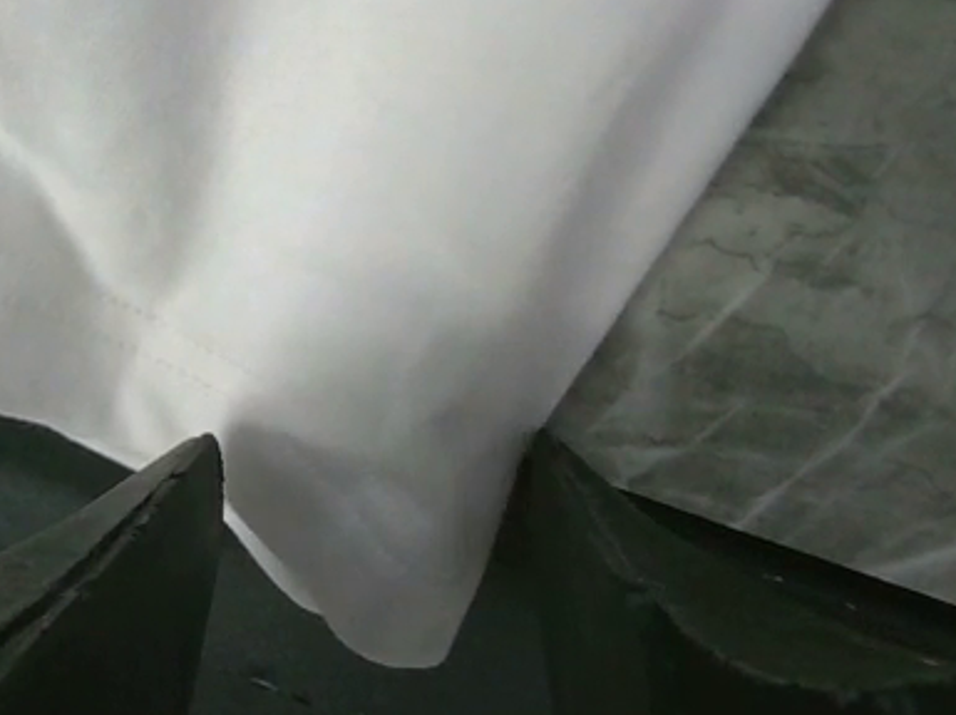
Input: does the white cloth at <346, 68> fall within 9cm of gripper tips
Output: yes
